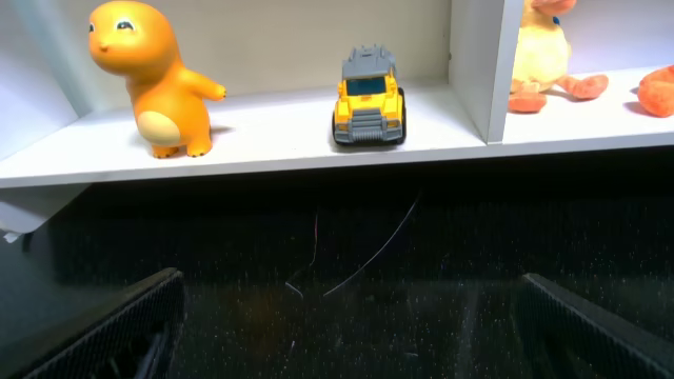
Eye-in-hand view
What's the depth to the yellow duck plush @ <542, 58>? A rough figure will do. Don't use digits.
Thirteen inches
Distance of the orange dinosaur toy @ <158, 90> relative to the yellow toy truck @ <369, 100>? A rough figure will do. Don't use digits.
Seven inches
With the gripper opened to 3 inches, will the yellow toy truck @ <369, 100> fit between the fingers?
Yep
